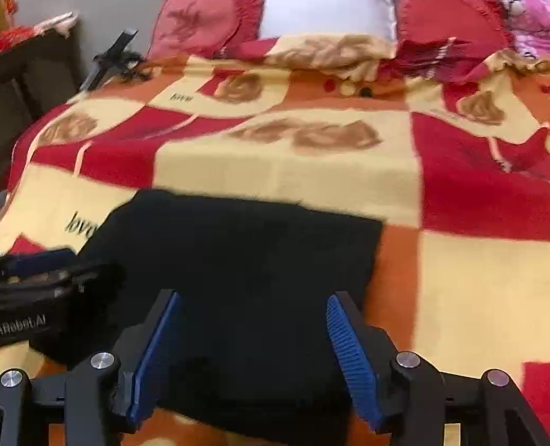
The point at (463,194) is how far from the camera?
Around 21.5 centimeters
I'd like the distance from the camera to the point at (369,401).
Around 7.3 centimeters
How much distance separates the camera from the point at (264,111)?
Around 57.1 centimeters
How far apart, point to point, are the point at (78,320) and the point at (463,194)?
Around 27.8 centimeters
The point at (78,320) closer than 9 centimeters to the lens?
Nope
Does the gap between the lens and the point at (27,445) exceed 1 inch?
Yep
